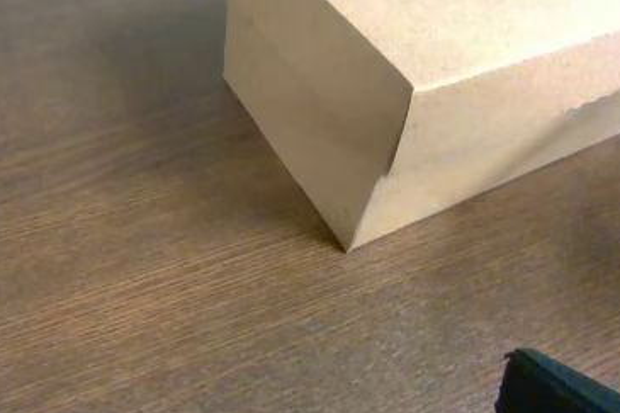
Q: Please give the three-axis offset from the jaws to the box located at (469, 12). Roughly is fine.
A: Right: 9 cm, up: 4 cm and forward: 14 cm.
